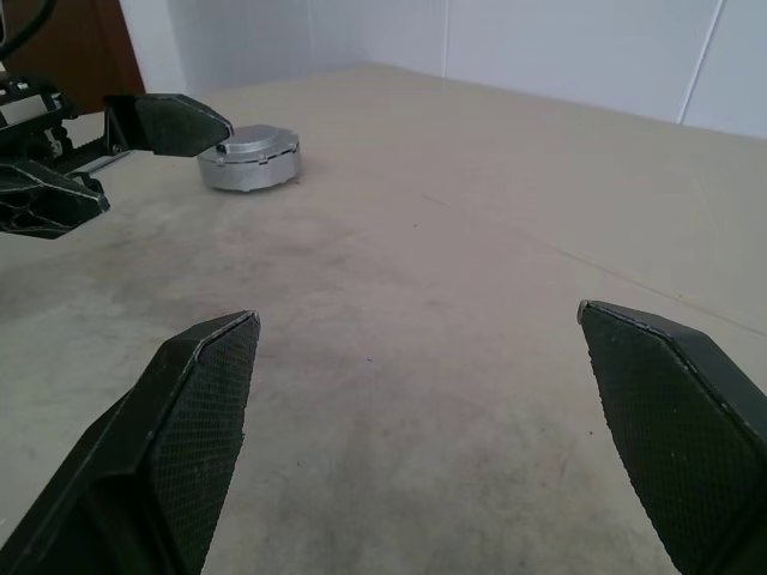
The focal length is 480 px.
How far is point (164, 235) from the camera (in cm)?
31.9
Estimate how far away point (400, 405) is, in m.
0.198
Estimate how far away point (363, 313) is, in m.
0.248
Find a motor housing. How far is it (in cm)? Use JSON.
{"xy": [251, 158], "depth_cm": 35.9}
